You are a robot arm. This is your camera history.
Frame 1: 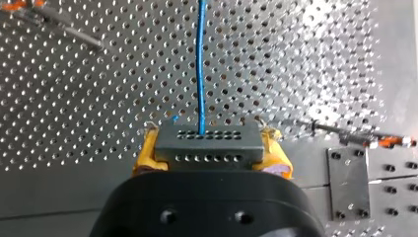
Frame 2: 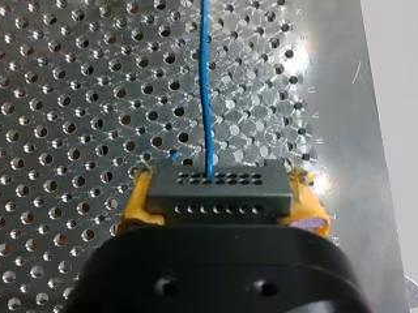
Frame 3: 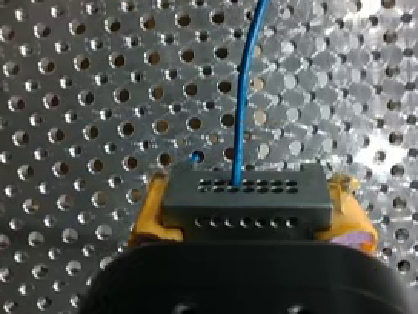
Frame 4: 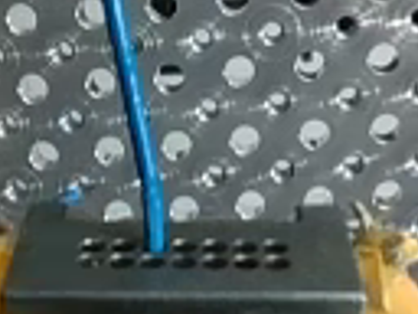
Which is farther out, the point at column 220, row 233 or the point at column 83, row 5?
point at column 83, row 5
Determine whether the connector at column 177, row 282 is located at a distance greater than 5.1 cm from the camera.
yes
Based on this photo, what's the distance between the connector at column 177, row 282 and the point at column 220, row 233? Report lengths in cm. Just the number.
1.3
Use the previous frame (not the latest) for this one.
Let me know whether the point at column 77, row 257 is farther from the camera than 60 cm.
no
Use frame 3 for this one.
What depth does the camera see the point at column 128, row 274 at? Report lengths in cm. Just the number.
8.3
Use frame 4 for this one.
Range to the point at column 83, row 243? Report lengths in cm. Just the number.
12.4
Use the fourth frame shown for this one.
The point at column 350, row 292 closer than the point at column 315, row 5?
yes
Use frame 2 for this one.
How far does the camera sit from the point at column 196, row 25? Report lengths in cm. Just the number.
31.1
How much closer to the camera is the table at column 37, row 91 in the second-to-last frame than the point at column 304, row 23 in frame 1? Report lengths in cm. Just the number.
11.0
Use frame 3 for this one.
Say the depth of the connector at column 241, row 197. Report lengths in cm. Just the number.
11.8
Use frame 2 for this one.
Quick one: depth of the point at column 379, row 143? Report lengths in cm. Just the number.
31.7
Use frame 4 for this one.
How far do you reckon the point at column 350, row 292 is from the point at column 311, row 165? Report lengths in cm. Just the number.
19.5
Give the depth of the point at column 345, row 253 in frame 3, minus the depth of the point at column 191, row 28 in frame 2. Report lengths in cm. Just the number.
-22.7
